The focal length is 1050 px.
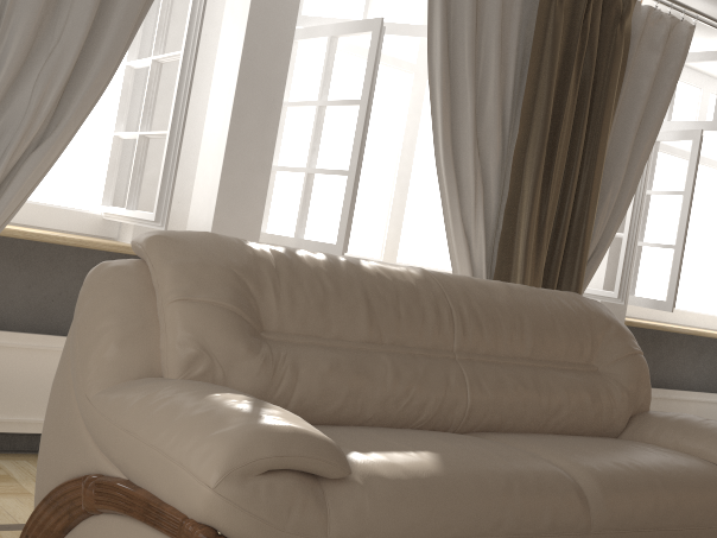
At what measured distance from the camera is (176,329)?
2.56m

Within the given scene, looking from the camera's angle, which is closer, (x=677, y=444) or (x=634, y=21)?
(x=677, y=444)

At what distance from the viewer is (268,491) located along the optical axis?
205 centimetres

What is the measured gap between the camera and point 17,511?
3184 millimetres

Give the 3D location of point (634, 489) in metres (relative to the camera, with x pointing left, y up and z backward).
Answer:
(-0.72, -0.57, -2.70)

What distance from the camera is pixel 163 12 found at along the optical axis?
3800mm

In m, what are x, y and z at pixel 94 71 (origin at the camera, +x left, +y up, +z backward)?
(0.78, 0.59, -3.19)

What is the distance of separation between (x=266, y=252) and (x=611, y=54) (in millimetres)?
2122

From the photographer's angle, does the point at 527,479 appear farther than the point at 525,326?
No

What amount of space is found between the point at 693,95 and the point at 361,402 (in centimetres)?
410

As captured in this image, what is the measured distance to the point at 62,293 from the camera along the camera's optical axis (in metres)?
3.96

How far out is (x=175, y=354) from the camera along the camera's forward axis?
2550 millimetres

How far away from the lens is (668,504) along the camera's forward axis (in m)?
2.76

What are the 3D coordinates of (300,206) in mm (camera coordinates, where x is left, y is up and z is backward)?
(226, 250, -4202)

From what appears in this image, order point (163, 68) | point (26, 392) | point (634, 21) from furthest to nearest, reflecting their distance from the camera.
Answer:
point (634, 21) > point (163, 68) > point (26, 392)

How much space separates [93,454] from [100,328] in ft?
1.04

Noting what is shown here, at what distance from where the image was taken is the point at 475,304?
319 cm

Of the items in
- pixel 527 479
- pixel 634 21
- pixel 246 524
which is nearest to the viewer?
pixel 246 524

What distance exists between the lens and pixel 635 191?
4866mm

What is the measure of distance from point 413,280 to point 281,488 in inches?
45.8

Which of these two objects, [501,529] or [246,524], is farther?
[501,529]

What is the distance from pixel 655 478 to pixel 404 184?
241cm

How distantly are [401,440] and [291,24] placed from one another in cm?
195
